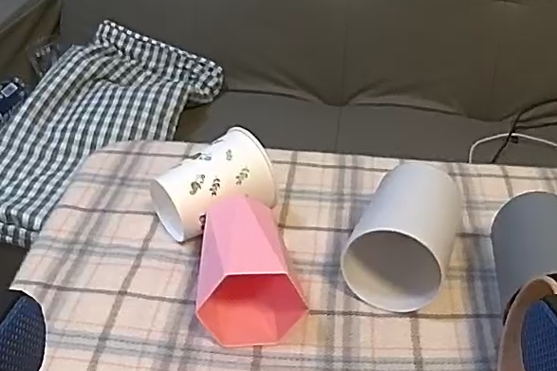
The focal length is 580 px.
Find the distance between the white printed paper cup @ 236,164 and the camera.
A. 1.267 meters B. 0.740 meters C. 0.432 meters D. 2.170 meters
C

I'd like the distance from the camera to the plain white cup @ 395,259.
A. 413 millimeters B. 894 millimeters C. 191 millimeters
A

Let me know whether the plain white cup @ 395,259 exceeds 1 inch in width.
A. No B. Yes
B

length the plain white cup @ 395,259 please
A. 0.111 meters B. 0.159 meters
A

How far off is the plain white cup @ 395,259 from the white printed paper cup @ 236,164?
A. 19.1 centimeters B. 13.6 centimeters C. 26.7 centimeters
B

